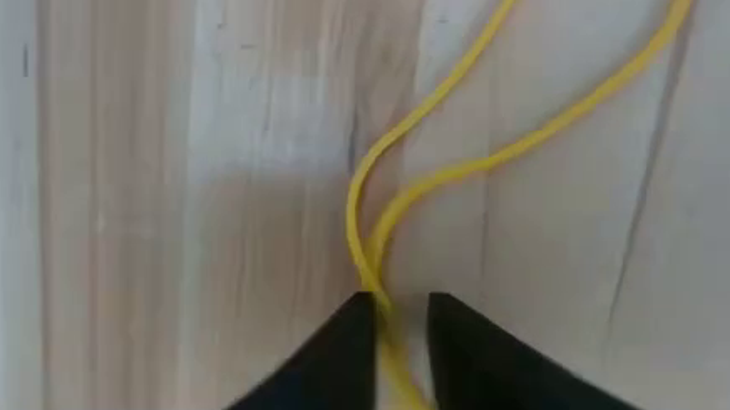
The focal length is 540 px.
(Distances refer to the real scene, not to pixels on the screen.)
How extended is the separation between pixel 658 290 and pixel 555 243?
17 mm

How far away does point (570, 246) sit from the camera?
8.6cm

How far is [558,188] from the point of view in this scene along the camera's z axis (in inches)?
3.49

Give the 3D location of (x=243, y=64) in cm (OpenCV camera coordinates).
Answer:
(-2.1, -2.4, 9.3)

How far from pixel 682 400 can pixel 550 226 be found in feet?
0.12

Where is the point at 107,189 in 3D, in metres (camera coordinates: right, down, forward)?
(-0.048, -0.003, 0.100)

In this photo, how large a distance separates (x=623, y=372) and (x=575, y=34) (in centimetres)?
5.5

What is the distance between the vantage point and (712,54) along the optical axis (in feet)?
0.27

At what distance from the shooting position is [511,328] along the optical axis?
0.300ft

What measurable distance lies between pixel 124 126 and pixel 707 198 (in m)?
0.10

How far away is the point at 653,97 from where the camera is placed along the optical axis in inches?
3.31

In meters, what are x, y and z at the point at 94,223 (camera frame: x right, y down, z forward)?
(-0.051, 0.003, 0.101)

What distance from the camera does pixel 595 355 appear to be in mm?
88

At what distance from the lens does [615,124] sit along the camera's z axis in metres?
0.09

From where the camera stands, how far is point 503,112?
88mm

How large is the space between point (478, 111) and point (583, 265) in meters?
0.03

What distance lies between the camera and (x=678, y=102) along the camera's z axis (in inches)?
3.30

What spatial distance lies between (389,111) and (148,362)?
2.66 inches
